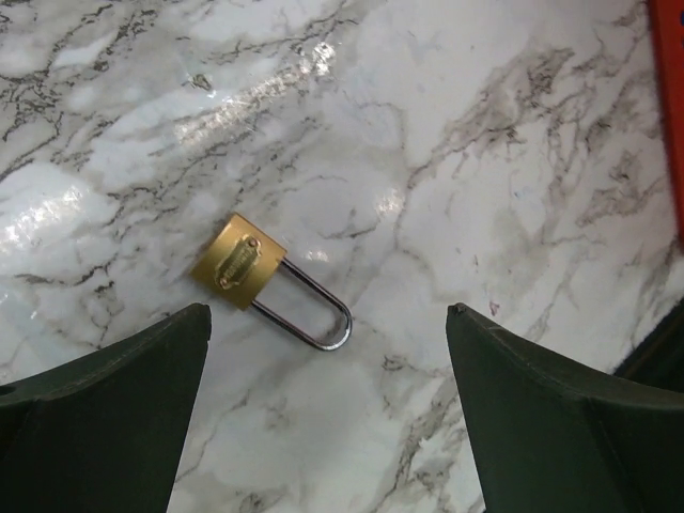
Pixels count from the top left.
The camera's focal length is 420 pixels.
- Do you think the brass padlock at (239, 261) or pixel (457, 283) is closer to the camera?
- Looking at the brass padlock at (239, 261) and pixel (457, 283), the camera sits closer to the brass padlock at (239, 261).
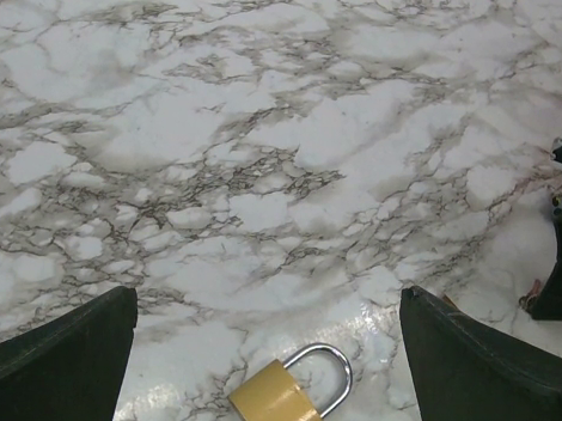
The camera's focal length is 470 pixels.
- Do you think the padlock at (285, 407) or pixel (384, 66) is closer to the camera?
- Looking at the padlock at (285, 407) and pixel (384, 66), the camera sits closer to the padlock at (285, 407).
